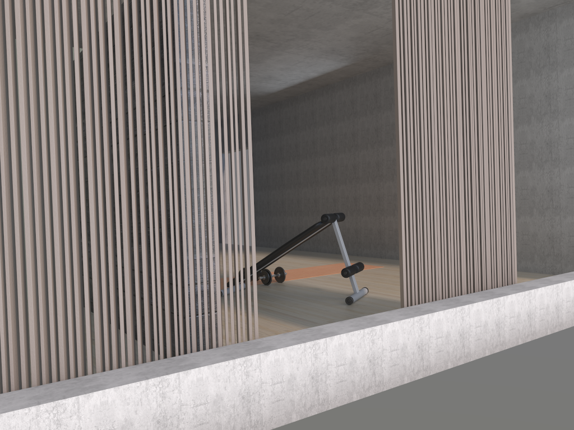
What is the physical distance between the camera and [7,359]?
1634 mm

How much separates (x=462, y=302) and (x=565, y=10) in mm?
3889

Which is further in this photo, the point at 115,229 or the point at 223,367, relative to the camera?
the point at 115,229

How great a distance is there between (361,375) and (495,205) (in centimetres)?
160

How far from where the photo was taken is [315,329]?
2269mm

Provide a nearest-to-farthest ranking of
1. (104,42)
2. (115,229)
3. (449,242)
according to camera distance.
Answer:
(104,42)
(449,242)
(115,229)

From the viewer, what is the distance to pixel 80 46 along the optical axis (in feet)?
19.1

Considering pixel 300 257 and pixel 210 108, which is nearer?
pixel 210 108

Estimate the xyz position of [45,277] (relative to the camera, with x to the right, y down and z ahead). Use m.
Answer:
(-0.83, 0.22, 1.72)

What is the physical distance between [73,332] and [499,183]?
106 inches

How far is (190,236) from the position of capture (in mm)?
1990

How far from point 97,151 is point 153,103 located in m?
0.29

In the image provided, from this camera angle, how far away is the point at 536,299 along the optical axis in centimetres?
309

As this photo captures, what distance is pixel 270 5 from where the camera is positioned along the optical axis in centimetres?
479

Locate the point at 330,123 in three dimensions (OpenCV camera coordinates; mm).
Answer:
(709, -1496, 8114)

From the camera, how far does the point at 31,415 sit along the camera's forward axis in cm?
148

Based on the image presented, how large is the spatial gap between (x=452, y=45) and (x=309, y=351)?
6.61ft

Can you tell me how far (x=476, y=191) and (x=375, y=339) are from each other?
1.32 metres

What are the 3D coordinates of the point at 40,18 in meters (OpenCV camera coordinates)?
(-0.83, -0.66, 1.68)

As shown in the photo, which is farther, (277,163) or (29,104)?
(277,163)

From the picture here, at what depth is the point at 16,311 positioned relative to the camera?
1668 millimetres

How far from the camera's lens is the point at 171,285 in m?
2.65

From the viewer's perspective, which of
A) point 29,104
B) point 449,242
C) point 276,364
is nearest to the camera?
point 29,104
